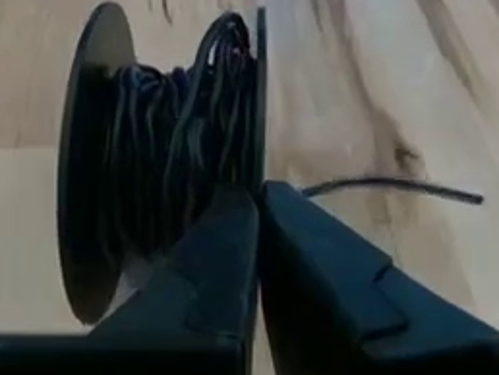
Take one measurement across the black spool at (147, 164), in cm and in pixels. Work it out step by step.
True size ≈ 3.8 cm
Endpoints: (58, 161), (261, 169)
Size in the image = √((261 − 58)² + (169 − 161)²) = 203 px
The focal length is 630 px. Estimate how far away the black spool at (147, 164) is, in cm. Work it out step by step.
Depth = focal length × true size ÷ size in the image = 630 × 3.8 ÷ 203 = 11.8 cm
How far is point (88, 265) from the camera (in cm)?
12.0
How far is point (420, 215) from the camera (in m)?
0.163
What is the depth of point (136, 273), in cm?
12.5
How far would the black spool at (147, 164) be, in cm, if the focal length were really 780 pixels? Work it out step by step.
Depth = focal length × true size ÷ size in the image = 780 × 3.8 ÷ 203 = 14.6 cm
